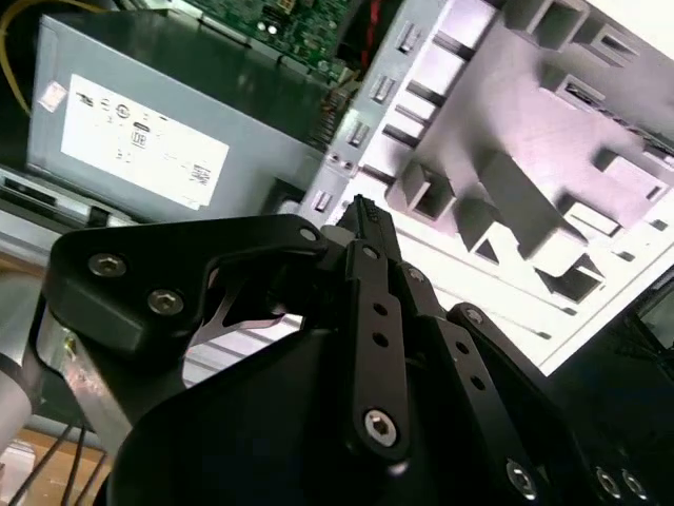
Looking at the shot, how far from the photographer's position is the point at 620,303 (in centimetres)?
43.7

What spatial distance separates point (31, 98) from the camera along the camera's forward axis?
0.911 ft

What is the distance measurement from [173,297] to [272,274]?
3.7 centimetres

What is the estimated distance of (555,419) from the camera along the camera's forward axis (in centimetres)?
9.1

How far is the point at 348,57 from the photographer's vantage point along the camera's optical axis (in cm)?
29.5

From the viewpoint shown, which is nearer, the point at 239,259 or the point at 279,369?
the point at 279,369

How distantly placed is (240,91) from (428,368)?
0.186 metres

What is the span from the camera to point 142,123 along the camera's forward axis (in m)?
0.205

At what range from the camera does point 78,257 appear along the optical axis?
7.5 centimetres

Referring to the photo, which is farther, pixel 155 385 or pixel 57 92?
pixel 57 92

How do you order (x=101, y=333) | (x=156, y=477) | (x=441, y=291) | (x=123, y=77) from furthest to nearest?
1. (x=441, y=291)
2. (x=123, y=77)
3. (x=101, y=333)
4. (x=156, y=477)

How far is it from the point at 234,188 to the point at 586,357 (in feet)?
5.768

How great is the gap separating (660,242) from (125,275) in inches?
18.75

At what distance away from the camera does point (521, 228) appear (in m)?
0.270

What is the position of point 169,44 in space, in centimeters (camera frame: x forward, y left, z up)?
(23.3, 9.4, 11.5)

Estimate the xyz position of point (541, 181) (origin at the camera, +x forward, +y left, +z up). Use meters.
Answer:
(0.363, -0.181, 0.059)

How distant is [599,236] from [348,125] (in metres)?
0.315

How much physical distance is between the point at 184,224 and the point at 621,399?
2.165 m

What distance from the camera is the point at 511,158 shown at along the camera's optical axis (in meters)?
0.346

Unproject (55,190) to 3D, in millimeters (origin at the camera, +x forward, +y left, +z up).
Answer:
(217, 147, 31)

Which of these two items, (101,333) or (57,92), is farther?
(57,92)

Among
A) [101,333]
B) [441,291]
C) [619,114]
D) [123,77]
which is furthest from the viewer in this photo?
[441,291]

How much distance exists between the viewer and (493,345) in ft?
0.366
